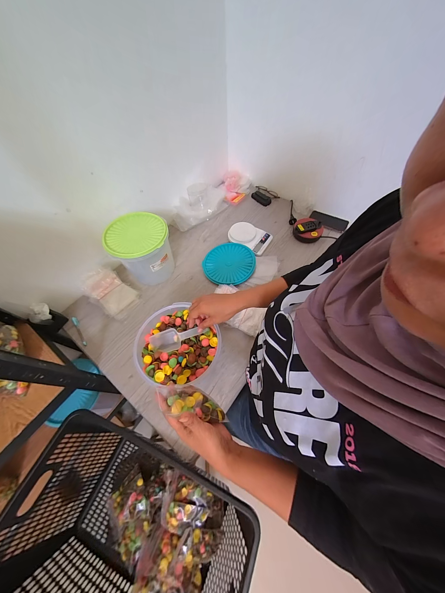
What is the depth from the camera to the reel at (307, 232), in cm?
86.4
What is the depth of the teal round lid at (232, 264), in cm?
81.5
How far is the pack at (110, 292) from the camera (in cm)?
73.7
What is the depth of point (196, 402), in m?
0.348
